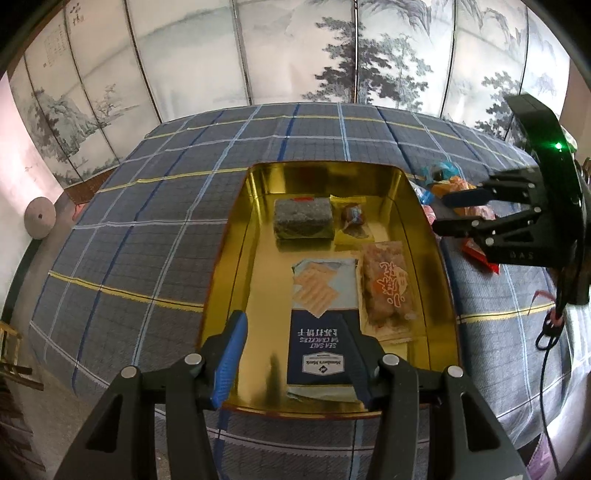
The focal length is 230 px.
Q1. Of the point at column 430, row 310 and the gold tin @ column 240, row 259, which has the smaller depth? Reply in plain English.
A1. Should be the point at column 430, row 310.

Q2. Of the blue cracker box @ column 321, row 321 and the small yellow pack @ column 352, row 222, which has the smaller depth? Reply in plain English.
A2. Should be the blue cracker box.

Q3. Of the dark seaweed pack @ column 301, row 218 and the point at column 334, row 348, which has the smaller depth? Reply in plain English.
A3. Should be the point at column 334, row 348.

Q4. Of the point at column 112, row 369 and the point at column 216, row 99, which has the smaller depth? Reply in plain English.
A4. Should be the point at column 112, row 369.

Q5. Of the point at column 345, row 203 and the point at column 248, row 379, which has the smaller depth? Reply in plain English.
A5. Should be the point at column 248, row 379.

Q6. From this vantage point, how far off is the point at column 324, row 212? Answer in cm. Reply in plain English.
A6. Depth: 21.7 cm.

